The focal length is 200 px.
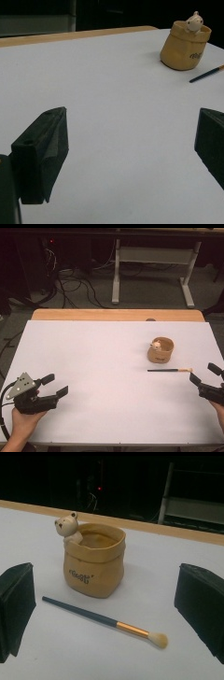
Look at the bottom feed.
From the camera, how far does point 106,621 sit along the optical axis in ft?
0.761

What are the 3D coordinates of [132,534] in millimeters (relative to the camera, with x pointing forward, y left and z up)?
(424, -42, 70)

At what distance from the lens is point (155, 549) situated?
1.228 ft

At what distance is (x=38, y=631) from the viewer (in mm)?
221

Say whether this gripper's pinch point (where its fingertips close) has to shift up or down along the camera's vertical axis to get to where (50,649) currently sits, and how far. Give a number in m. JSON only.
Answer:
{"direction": "down", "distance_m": 0.077}

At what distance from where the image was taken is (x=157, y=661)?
0.199m

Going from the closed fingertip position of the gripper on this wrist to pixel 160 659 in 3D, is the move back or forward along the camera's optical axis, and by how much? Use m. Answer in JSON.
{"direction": "forward", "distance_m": 0.089}

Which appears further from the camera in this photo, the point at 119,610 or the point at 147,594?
the point at 147,594

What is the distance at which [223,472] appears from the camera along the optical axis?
1359 millimetres

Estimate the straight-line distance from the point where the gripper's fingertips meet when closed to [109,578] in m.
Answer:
0.140

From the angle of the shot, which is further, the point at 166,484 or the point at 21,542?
the point at 166,484

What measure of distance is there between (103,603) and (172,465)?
1.476 meters

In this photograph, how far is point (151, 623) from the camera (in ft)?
0.777

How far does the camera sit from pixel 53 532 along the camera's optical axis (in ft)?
1.412

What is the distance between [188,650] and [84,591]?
0.134m

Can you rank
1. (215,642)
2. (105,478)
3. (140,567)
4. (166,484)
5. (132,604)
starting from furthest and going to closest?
(105,478) → (166,484) → (140,567) → (132,604) → (215,642)

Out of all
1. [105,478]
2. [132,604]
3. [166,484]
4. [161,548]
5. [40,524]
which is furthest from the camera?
[105,478]

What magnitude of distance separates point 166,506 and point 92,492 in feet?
2.523

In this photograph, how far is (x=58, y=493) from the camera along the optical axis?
150.5 cm

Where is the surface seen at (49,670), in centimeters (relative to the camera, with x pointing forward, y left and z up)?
(18.6, 6.0, -9.8)

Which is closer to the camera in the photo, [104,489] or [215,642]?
[215,642]

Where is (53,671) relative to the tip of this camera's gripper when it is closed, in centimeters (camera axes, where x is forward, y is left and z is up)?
(7.3, 5.0, -8.9)

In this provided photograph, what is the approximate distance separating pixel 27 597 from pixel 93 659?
0.133m

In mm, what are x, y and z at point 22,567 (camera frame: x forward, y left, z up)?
(93, 43, 0)

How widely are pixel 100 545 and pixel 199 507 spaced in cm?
142.0

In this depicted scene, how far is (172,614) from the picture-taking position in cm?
24.9

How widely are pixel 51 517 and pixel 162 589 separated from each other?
0.340m
